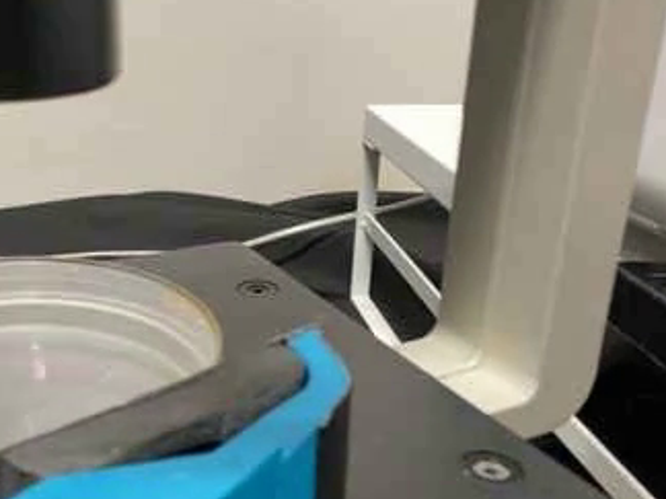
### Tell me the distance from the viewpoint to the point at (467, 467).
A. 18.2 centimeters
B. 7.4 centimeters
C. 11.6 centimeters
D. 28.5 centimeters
A

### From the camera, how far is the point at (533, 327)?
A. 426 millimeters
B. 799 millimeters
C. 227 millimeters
C

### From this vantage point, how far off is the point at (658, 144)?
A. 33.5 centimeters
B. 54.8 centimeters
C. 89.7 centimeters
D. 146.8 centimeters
A

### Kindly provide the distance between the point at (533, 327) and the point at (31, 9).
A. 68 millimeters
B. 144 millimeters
B

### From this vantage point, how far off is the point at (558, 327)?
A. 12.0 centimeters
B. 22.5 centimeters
B

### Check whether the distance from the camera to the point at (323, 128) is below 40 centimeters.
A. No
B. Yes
A

